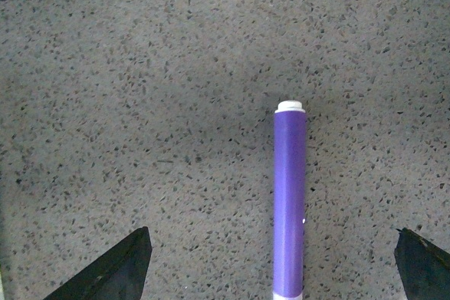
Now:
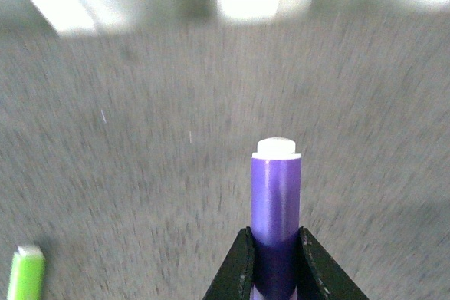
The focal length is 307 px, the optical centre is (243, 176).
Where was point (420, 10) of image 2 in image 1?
out of view
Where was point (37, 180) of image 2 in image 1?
out of view
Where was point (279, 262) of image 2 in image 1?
moved
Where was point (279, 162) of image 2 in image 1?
moved
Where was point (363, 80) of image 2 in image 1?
out of view
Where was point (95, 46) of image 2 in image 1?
out of view
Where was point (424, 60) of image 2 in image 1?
out of view
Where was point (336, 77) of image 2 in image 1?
out of view
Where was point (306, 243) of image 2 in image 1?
on the gripper
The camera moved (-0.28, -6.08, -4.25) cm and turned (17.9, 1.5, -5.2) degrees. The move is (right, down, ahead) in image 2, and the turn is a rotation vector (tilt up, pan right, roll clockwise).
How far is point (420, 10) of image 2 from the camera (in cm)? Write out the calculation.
In image 1: out of view, so can't triangulate
Depth by eye ≈ 28.1 cm
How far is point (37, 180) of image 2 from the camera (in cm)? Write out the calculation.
In image 1: out of view, so can't triangulate
Depth by eye ≈ 23.0 cm
